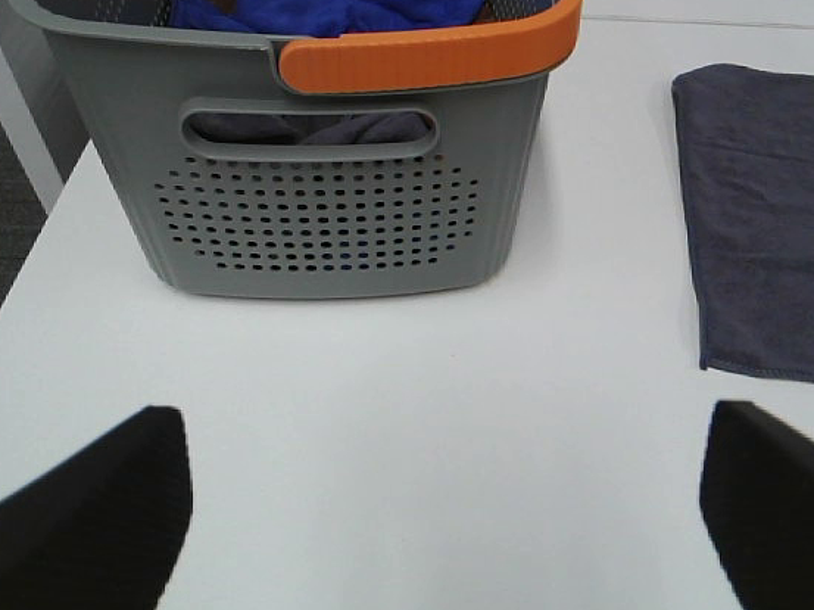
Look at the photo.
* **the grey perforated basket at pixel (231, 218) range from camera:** 392 mm
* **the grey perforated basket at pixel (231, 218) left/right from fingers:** 111 mm left
